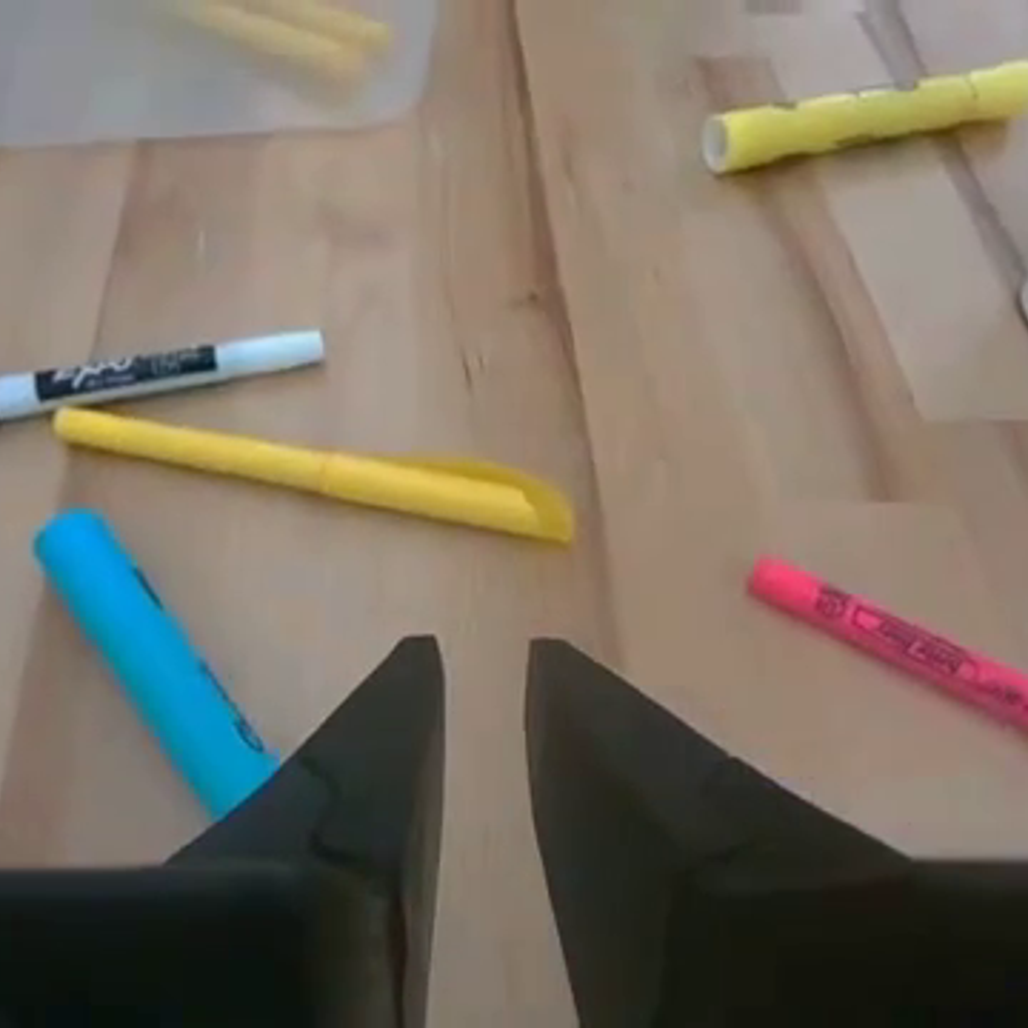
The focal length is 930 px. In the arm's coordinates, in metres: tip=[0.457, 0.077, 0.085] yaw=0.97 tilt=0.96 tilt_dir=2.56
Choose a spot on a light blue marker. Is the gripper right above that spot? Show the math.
Light blue marker: at (152, 663)
Going straight down, the gripper lands at: (462, 876)
Gap right in the picture ≈ -0.065 m
Gap up in the picture ≈ 0.039 m
Picture right, in the arm's axes = (cos(yaw), sin(yaw)) = (cos(0.97), sin(0.97)) = (0.565, 0.825)
Picture up, in the arm's axes = (-sin(yaw), cos(yaw)) = (-0.825, 0.565)
Move = gap right × picture right + gap up × picture up = -0.065 × (0.565, 0.825) + 0.039 × (-0.825, 0.565) = (-0.069, -0.032) m
New position = tip + move = (0.457, 0.077) + (-0.069, -0.032) = (0.388, 0.045) m
Distance to move = √((-0.069)² + (-0.032)²) = 0.076 m
Lined up (within 0.02 m)? 0.076 ≥ 0.02, so no
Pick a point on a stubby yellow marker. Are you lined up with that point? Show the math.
Stubby yellow marker: at (869, 115)
Going straight down, the gripper lands at: (462, 876)
Gap right in the picture ≈ 0.141 m
Gap up in the picture ≈ 0.237 m
Picture right, in the arm's axes = (cos(yaw), sin(yaw)) = (cos(0.97), sin(0.97)) = (0.565, 0.825)
Picture up, in the arm's axes = (-sin(yaw), cos(yaw)) = (-0.825, 0.565)
Move = gap right × picture right + gap up × picture up = 0.141 × (0.565, 0.825) + 0.237 × (-0.825, 0.565) = (-0.116, 0.250) m
New position = tip + move = (0.457, 0.077) + (-0.116, 0.250) = (0.341, 0.327) m
Distance to move = √((-0.116)² + 0.250²) = 0.276 m
Lined up (within 0.02 m)? 0.276 ≥ 0.02, so no
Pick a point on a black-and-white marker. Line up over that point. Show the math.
Black-and-white marker: at (64, 384)
Going straight down, the gripper lands at: (462, 876)
Gap right in the picture ≈ -0.103 m
Gap up in the picture ≈ 0.122 m
Picture right, in the arm's axes = (cos(yaw), sin(yaw)) = (cos(0.97), sin(0.97)) = (0.565, 0.825)
Picture up, in the arm's axes = (-sin(yaw), cos(yaw)) = (-0.825, 0.565)
Move = gap right × picture right + gap up × picture up = -0.103 × (0.565, 0.825) + 0.122 × (-0.825, 0.565) = (-0.159, -0.016) m
New position = tip + move = (0.457, 0.077) + (-0.159, -0.016) = (0.298, 0.061) m
Distance to move = √((-0.159)² + (-0.016)²) = 0.160 m
Lined up already (within 0.02 m)? 0.160 ≥ 0.02, so no
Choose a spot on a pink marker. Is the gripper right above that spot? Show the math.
Pink marker: at (983, 686)
Going straight down, the gripper lands at: (462, 876)
Gap right in the picture ≈ 0.117 m
Gap up in the picture ≈ 0.039 m
Picture right, in the arm's axes = (cos(yaw), sin(yaw)) = (cos(0.97), sin(0.97)) = (0.565, 0.825)
Picture up, in the arm's axes = (-sin(yaw), cos(yaw)) = (-0.825, 0.565)
Move = gap right × picture right + gap up × picture up = 0.117 × (0.565, 0.825) + 0.039 × (-0.825, 0.565) = (0.034, 0.119) m
New position = tip + move = (0.457, 0.077) + (0.034, 0.119) = (0.491, 0.196) m
Distance to move = √(0.034² + 0.119²) = 0.124 m
Lined up (within 0.02 m)? 0.124 ≥ 0.02, so no
